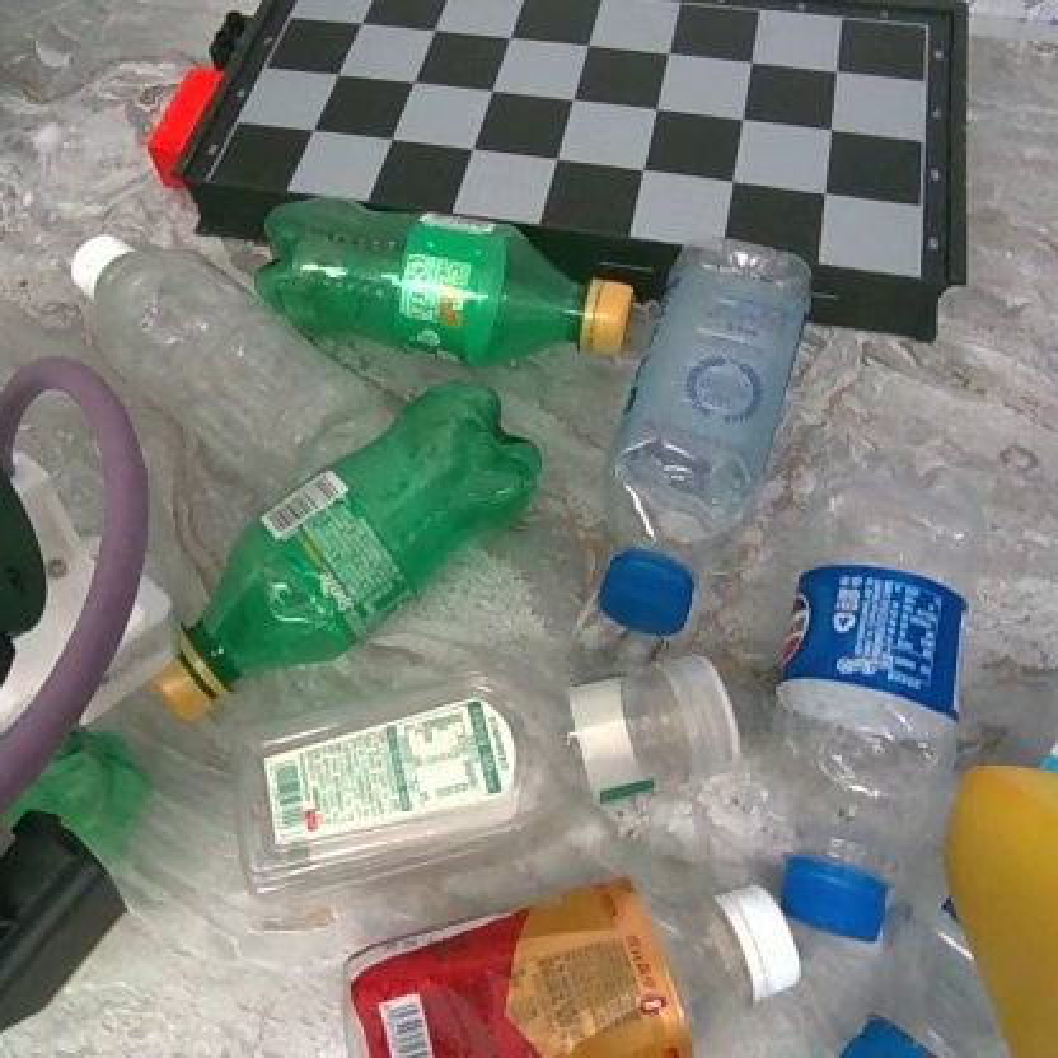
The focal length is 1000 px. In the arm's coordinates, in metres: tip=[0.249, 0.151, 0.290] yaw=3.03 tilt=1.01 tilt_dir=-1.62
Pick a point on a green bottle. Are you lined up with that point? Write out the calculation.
Green bottle: pixel (354, 542)
Where the gripper would land if lowered straight down: (538, 989)
Offset right in the image ≈ -0.056 m
Offset up in the image ≈ 0.139 m
Image right, in the arm's axes = (cos(yaw), sin(yaw)) = (cos(3.03), sin(3.03)) = (-0.994, 0.111)
Image up, in the arm's axes = (-sin(yaw), cos(yaw)) = (-0.111, -0.994)
Move = offset right · image right + offset up · image up = -0.056 · (-0.994, 0.111) + 0.139 · (-0.111, -0.994) = (0.040, -0.144) m
New position = tip + move = (0.249, 0.151) + (0.040, -0.144) = (0.289, 0.007) m
Length of the move = √(0.040² + (-0.144)²) = 0.149 m
Lined up (within 0.02 m)? 0.149 ≥ 0.02, so no
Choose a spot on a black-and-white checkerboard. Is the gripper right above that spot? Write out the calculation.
Black-and-white checkerboard: pixel (614, 115)
Where the gripper would land if lowered straight down: (538, 989)
Offset right in the image ≈ 0.056 m
Offset up in the image ≈ 0.361 m
Image right, in the arm's axes = (cos(yaw), sin(yaw)) = (cos(3.03), sin(3.03)) = (-0.994, 0.111)
Image up, in the arm's axes = (-sin(yaw), cos(yaw)) = (-0.111, -0.994)
Move = offset right · image right + offset up · image up = 0.056 · (-0.994, 0.111) + 0.361 · (-0.111, -0.994) = (-0.096, -0.353) m
New position = tip + move = (0.249, 0.151) + (-0.096, -0.353) = (0.153, -0.202) m
Length of the move = √((-0.096)² + (-0.353)²) = 0.366 m
Lined up (within 0.02 m)? 0.366 ≥ 0.02, so no
